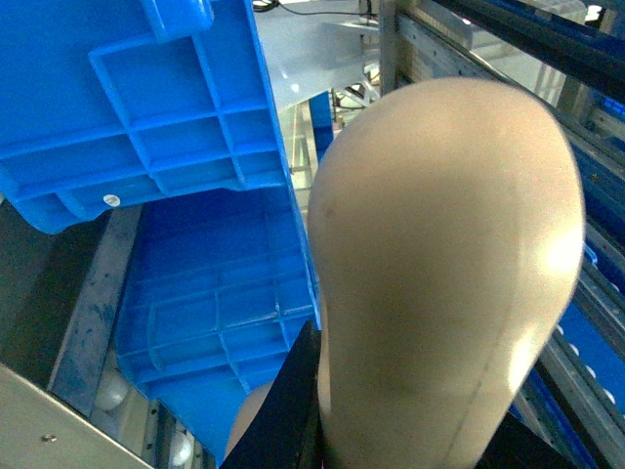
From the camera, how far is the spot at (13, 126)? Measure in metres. Maybe 0.182 m.
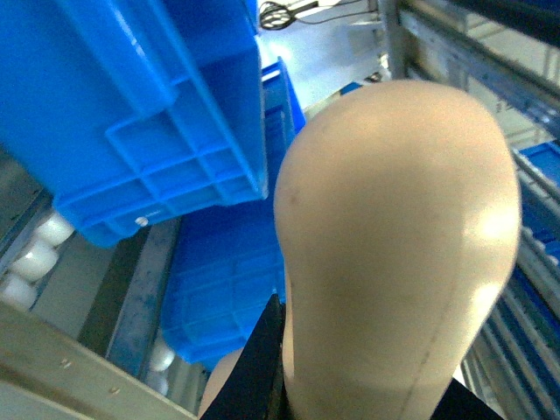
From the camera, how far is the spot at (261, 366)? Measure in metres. Maybe 0.069 m.
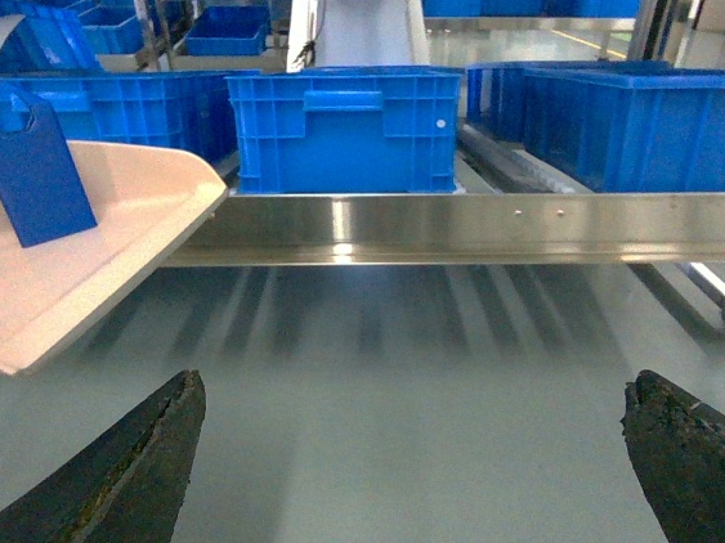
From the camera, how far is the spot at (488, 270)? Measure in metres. Maybe 1.267 m.
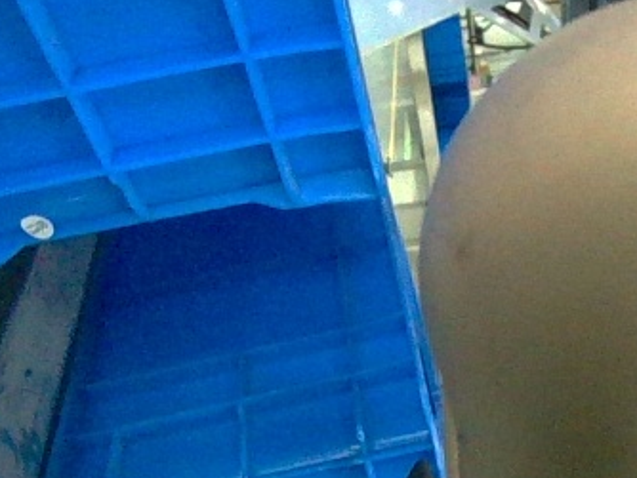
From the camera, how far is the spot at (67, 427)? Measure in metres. Maybe 0.366 m.
